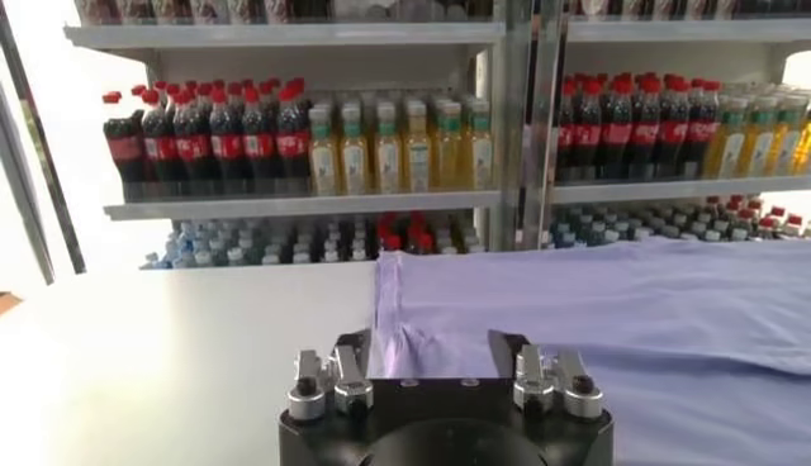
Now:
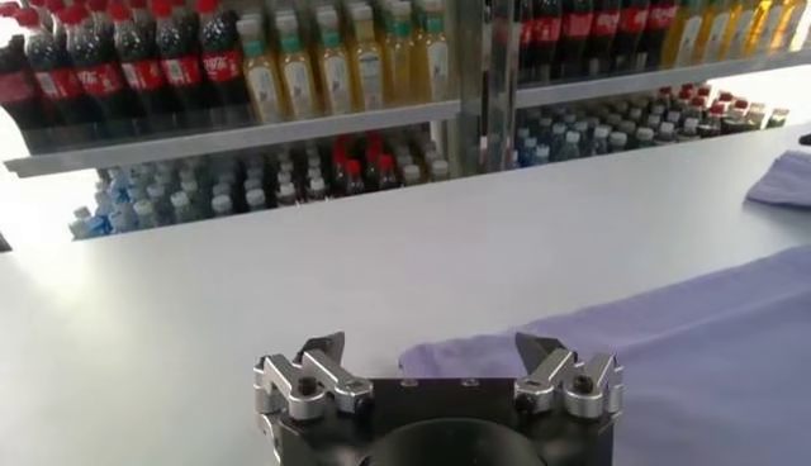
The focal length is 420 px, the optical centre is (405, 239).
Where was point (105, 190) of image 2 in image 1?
[175, 240]
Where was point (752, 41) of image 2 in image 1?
[801, 160]
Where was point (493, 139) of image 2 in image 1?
[530, 230]
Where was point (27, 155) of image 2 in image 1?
[122, 202]
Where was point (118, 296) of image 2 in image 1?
[164, 317]
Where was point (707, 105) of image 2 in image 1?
[758, 218]
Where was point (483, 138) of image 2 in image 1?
[519, 229]
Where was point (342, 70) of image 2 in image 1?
[394, 155]
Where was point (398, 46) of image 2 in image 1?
[447, 139]
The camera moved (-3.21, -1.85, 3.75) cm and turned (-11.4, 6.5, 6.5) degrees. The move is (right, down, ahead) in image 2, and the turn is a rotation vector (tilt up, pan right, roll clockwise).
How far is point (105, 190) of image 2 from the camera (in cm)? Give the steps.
In image 1: (175, 240)
Lens distortion: small
With the camera's turn undone = (175, 240) rotated by (11.4, -6.5, -6.5) degrees = (102, 184)
Parallax in y = 184 - 190 = -6 px, too small to triangulate
Estimated depth ~ 98.8 cm
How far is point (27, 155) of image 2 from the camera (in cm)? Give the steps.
In image 1: (122, 202)
Lens distortion: small
With the camera's turn undone = (122, 202) rotated by (11.4, -6.5, -6.5) degrees = (28, 148)
Parallax in y = 148 - 155 = -7 px, too small to triangulate
Estimated depth ~ 79.5 cm
